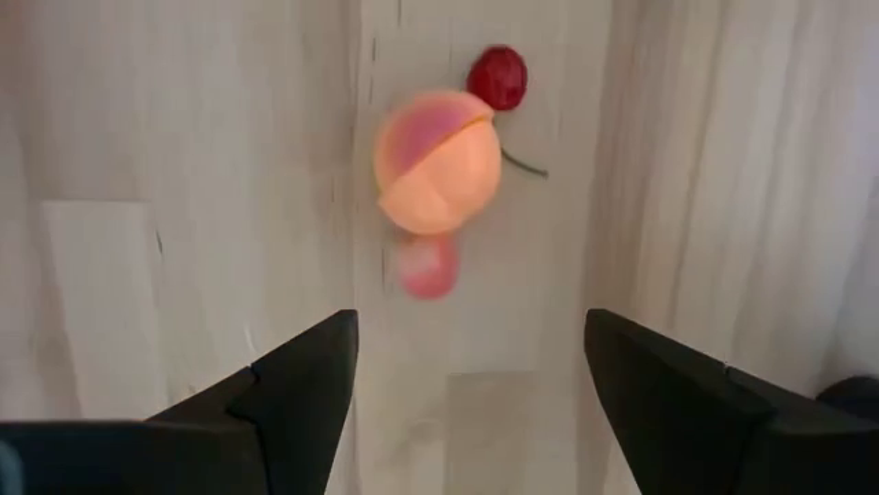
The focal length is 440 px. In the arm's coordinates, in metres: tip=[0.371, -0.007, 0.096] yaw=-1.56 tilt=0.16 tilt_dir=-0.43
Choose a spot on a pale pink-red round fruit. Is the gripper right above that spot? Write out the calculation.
Pale pink-red round fruit: pixel (426, 253)
Spot straight below the gripper: (447, 248)
Gap right in the picture ~ -0.010 m
Gap up in the picture ~ -0.003 m
Picture right, in the arm's axes = (cos(yaw), sin(yaw)) = (cos(-1.56), sin(-1.56)) = (0.011, -1.000)
Picture up, in the arm's axes = (-sin(yaw), cos(yaw)) = (1.000, 0.011)
Move = gap right * picture right + gap up * picture up = -0.010 * (0.011, -1.000) + (-0.003) * (1.000, 0.011) = (-0.003, 0.010) m
Target = tip + move = (0.371, -0.007) + (-0.003, 0.010) = (0.368, 0.003) m
Distance to move = sqrt((-0.003)**2 + 0.010**2) = 0.010 m
Lined up (within 0.02 m)? 0.010 < 0.02, so yes
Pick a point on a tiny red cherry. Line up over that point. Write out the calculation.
Tiny red cherry: pixel (499, 70)
Spot straight below the gripper: (447, 248)
Gap right in the picture ~ 0.020 m
Gap up in the picture ~ 0.074 m
Picture right, in the arm's axes = (cos(yaw), sin(yaw)) = (cos(-1.56), sin(-1.56)) = (0.011, -1.000)
Picture up, in the arm's axes = (-sin(yaw), cos(yaw)) = (1.000, 0.011)
Move = gap right * picture right + gap up * picture up = 0.020 * (0.011, -1.000) + 0.074 * (1.000, 0.011) = (0.074, -0.019) m
Target = tip + move = (0.371, -0.007) + (0.074, -0.019) = (0.445, -0.026) m
Distance to move = sqrt(0.074**2 + (-0.019)**2) = 0.076 m
Lined up before moving (within 0.02 m)? 0.076 >= 0.02, so no
